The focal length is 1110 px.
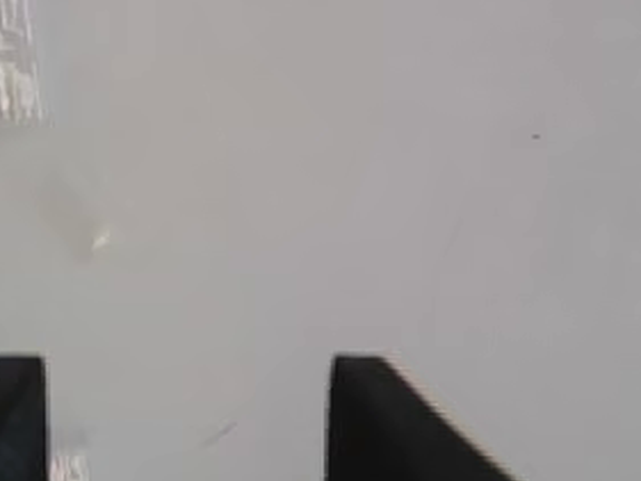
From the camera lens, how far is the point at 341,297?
0.31 metres

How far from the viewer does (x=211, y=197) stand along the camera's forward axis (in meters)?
0.30

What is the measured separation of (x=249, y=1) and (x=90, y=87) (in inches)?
1.92

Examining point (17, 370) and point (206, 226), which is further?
point (206, 226)

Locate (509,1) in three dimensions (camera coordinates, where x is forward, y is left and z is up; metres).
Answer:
(0.303, -0.050, 0.064)

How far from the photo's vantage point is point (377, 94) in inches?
11.88

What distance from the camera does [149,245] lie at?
299mm

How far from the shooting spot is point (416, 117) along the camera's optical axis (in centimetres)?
30.4

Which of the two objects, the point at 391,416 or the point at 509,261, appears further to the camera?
the point at 509,261

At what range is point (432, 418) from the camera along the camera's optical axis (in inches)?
4.16

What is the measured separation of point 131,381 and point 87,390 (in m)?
0.01

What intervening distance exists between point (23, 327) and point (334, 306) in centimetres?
8.5

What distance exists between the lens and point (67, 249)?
0.974 ft

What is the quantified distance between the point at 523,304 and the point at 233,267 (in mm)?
79

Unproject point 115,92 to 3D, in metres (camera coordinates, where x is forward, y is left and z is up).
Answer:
(0.294, 0.055, 0.040)

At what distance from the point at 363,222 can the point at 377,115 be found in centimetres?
2.9

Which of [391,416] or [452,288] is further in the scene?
[452,288]

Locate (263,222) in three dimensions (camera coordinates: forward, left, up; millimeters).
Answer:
(302, 15, 5)

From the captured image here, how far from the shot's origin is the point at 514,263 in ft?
1.02

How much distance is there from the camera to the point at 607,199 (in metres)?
0.31

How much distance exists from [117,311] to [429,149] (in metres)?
0.10
